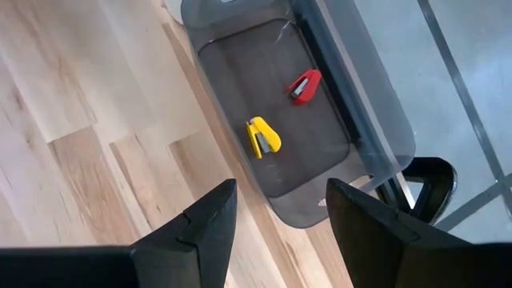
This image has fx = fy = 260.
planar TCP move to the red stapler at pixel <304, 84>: 3.4 centimetres right / 2.0 centimetres up
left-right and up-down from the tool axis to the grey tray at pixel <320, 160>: 5.4 centimetres right / 6.0 centimetres down
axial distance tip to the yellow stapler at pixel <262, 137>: 14.0 centimetres
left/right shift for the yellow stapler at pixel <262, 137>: 1.0 centimetres left
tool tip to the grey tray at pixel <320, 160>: 18.3 centimetres
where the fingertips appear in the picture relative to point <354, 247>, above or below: above
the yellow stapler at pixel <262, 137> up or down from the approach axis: down
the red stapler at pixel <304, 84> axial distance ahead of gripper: 17.6 centimetres
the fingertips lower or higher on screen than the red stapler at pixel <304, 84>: lower
